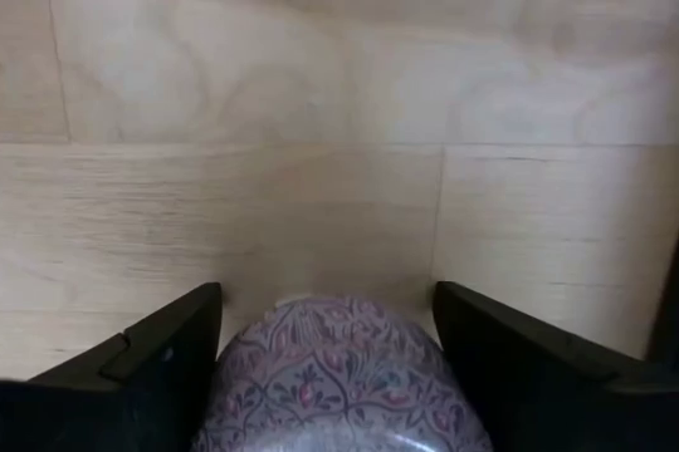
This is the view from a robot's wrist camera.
what is distance of the patterned lavender puck @ (341, 369) to the camera
A) 7.6 centimeters B) 3.6 centimeters
A) 7.6 centimeters
